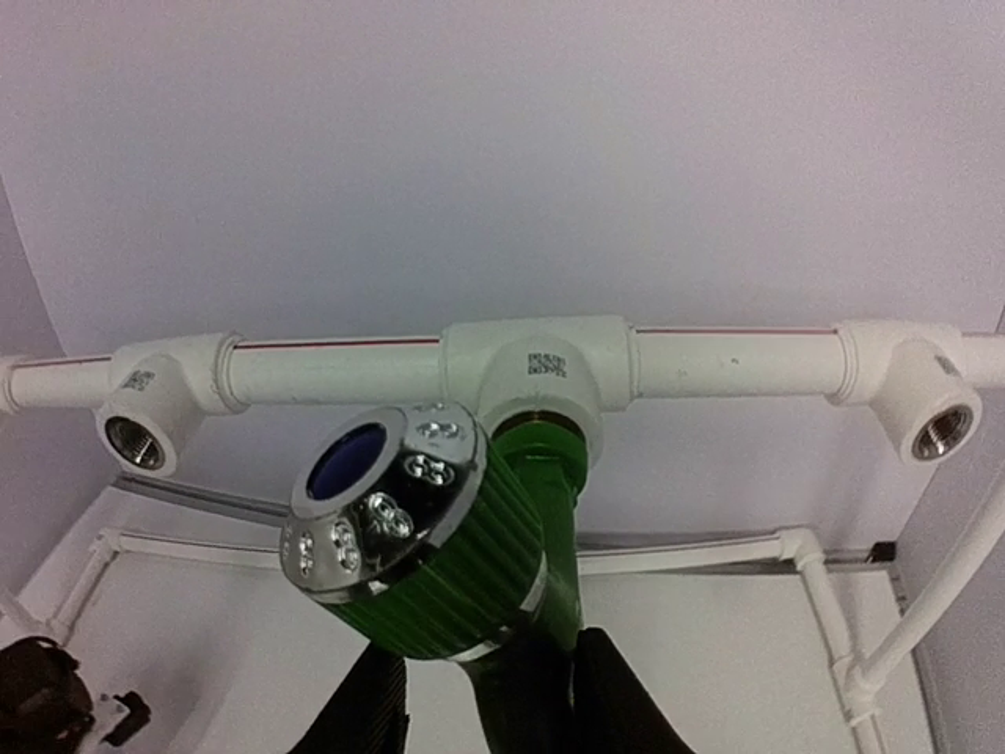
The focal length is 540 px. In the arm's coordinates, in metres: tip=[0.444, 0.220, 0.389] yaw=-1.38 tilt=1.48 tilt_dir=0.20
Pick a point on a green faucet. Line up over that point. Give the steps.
Green faucet: pixel (454, 550)
Going straight down, the gripper lands at: (502, 649)
Gap right in the image ≈ -0.004 m
Gap up in the image ≈ -0.004 m
Image right, in the arm's axes = (cos(yaw), sin(yaw)) = (cos(-1.38), sin(-1.38)) = (0.190, -0.982)
Image up, in the arm's axes = (-sin(yaw), cos(yaw)) = (0.982, 0.190)
Move = gap right × image right + gap up × image up = -0.004 × (0.190, -0.982) + (-0.004) × (0.982, 0.190) = (-0.005, 0.003) m
Target = tip + move = (0.444, 0.220) + (-0.005, 0.003) = (0.439, 0.223) m
Distance to move = √((-0.005)² + 0.003²) = 0.006 m
Lined up already (within 0.02 m)? 0.006 < 0.02, so yes
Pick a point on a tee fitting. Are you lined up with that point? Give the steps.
Tee fitting: pixel (542, 366)
Going straight down, the gripper lands at: (502, 649)
Gap right in the image ≈ 0.014 m
Gap up in the image ≈ 0.084 m
Image right, in the arm's axes = (cos(yaw), sin(yaw)) = (cos(-1.38), sin(-1.38)) = (0.190, -0.982)
Image up, in the arm's axes = (-sin(yaw), cos(yaw)) = (0.982, 0.190)
Move = gap right × image right + gap up × image up = 0.014 × (0.190, -0.982) + 0.084 × (0.982, 0.190) = (0.085, 0.002) m
Target = tip + move = (0.444, 0.220) + (0.085, 0.002) = (0.529, 0.222) m
Distance to move = √(0.085² + 0.002²) = 0.085 m
Lined up (within 0.02 m)? 0.085 ≥ 0.02, so no
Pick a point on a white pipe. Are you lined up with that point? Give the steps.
White pipe: pixel (330, 373)
Going straight down, the gripper lands at: (502, 649)
Gap right in the image ≈ -0.059 m
Gap up in the image ≈ 0.106 m
Image right, in the arm's axes = (cos(yaw), sin(yaw)) = (cos(-1.38), sin(-1.38)) = (0.190, -0.982)
Image up, in the arm's axes = (-sin(yaw), cos(yaw)) = (0.982, 0.190)
Move = gap right × image right + gap up × image up = -0.059 × (0.190, -0.982) + 0.106 × (0.982, 0.190) = (0.093, 0.078) m
Target = tip + move = (0.444, 0.220) + (0.093, 0.078) = (0.537, 0.298) m
Distance to move = √(0.093² + 0.078²) = 0.121 m
Lined up (within 0.02 m)? 0.121 ≥ 0.02, so no
